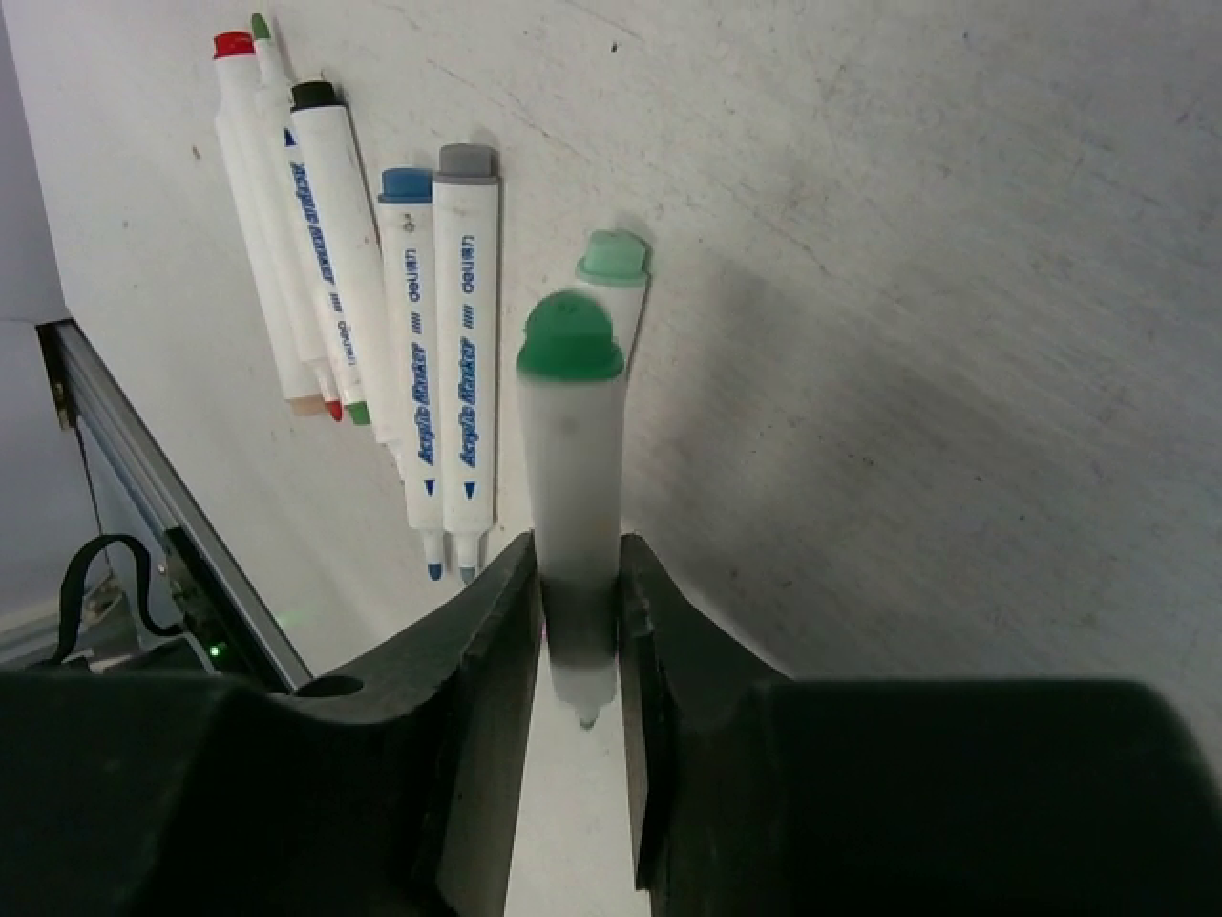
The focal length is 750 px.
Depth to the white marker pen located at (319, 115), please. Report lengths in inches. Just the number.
7.3

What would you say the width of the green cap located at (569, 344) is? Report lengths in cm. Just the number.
1.0

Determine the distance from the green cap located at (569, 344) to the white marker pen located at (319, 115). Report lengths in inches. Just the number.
5.7

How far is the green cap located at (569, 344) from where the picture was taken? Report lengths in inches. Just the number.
3.2

